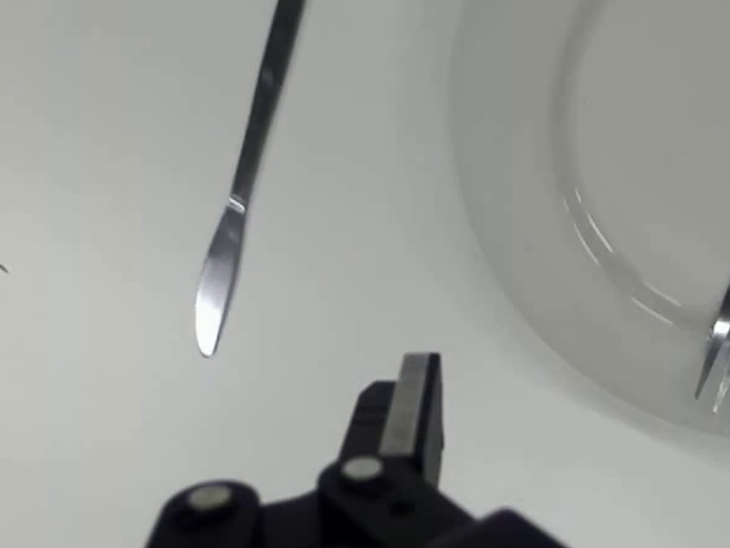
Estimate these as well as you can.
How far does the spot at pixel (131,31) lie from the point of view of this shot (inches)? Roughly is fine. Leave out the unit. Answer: 16
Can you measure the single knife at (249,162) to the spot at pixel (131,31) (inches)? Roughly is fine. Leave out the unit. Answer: 3
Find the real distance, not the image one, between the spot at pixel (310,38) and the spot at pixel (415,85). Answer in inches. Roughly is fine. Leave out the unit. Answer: 2
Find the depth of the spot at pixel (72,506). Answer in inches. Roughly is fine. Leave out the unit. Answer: 22
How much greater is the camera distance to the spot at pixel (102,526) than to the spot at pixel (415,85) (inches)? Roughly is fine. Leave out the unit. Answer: 7
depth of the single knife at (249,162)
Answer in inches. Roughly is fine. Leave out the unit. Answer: 16
